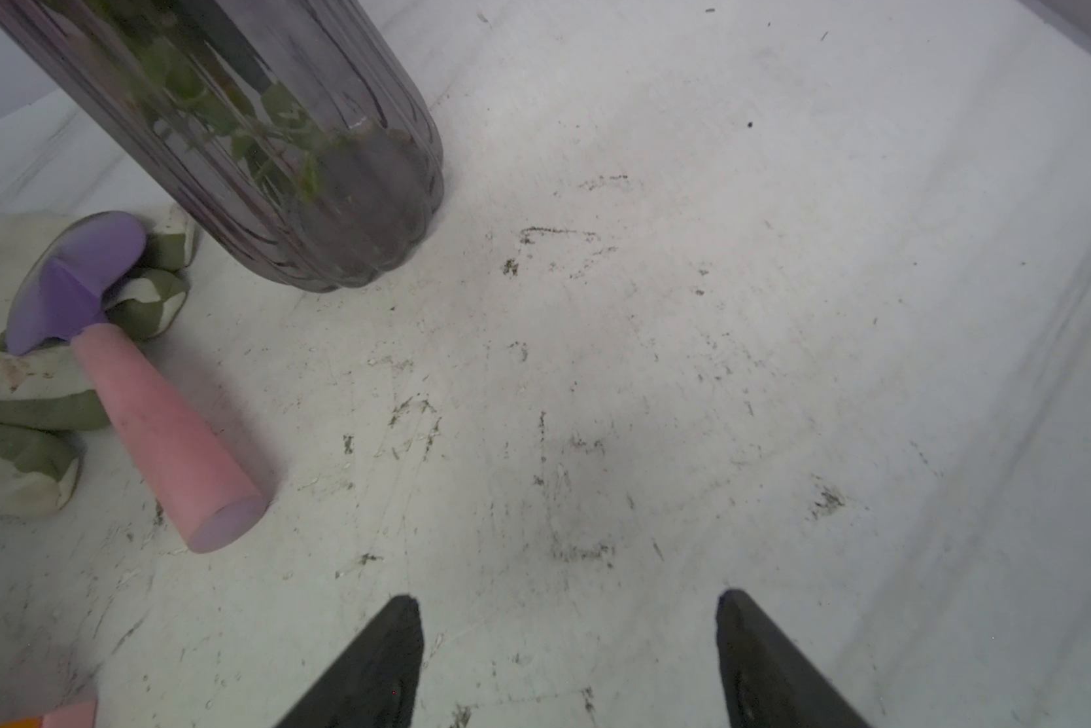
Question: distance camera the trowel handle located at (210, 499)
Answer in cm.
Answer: 15.4

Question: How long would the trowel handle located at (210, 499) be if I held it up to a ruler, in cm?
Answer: 10.4

